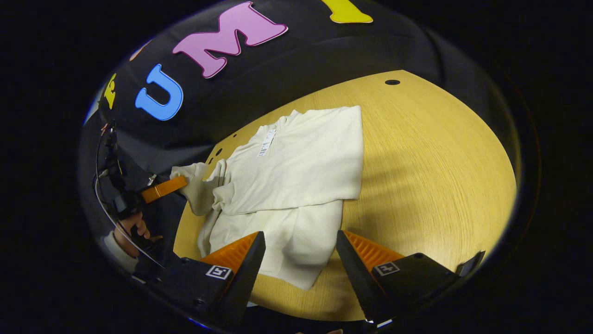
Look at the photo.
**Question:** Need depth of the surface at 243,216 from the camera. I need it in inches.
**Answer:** About 12.0 inches.

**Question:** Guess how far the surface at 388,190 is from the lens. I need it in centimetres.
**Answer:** About 18.8 centimetres.

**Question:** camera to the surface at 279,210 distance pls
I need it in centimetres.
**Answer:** About 26.4 centimetres.

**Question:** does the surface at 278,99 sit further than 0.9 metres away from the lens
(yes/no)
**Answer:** No.

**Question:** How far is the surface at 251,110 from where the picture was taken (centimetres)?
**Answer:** About 62.2 centimetres.

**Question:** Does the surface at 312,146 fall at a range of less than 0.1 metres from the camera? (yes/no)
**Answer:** No.

